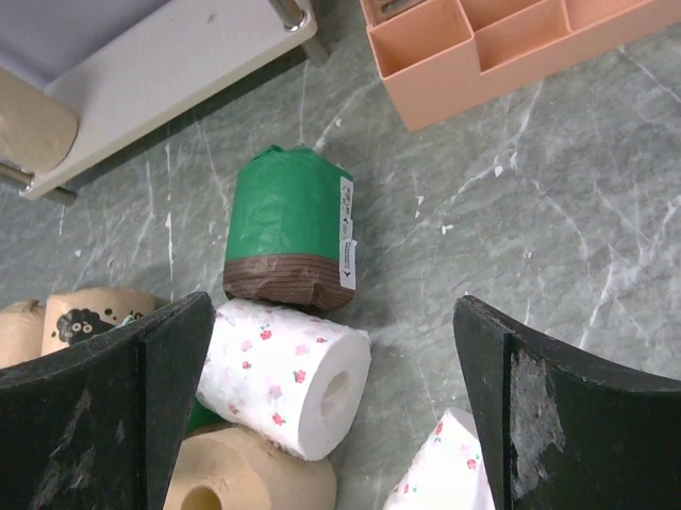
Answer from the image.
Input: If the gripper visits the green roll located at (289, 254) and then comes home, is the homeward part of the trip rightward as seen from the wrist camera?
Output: yes
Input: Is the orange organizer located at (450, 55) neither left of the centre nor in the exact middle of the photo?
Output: yes
